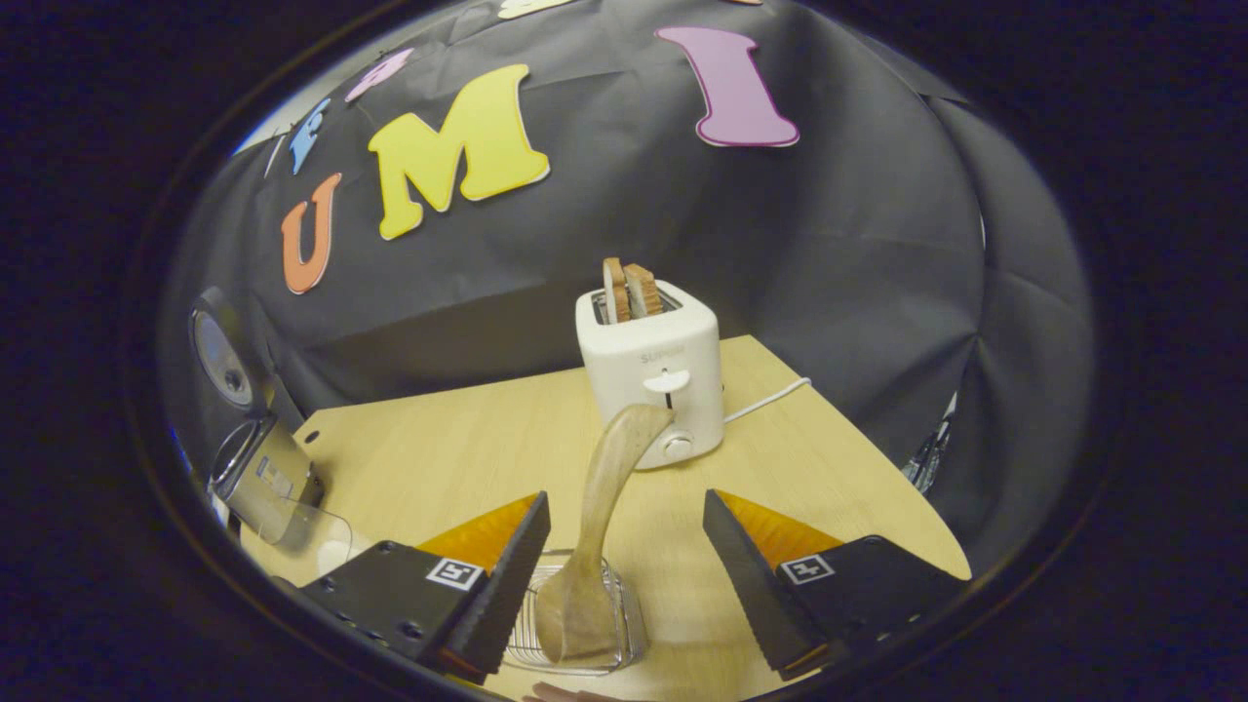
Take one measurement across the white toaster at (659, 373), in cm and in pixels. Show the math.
Real span ≈ 11.4 cm
Opposite edges: (591, 383), (720, 365)
Span in the image = √((720 - 591)² + (383 - 365)²) = 130 px
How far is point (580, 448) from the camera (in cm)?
36.4
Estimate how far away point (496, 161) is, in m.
0.343
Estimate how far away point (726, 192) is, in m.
0.355
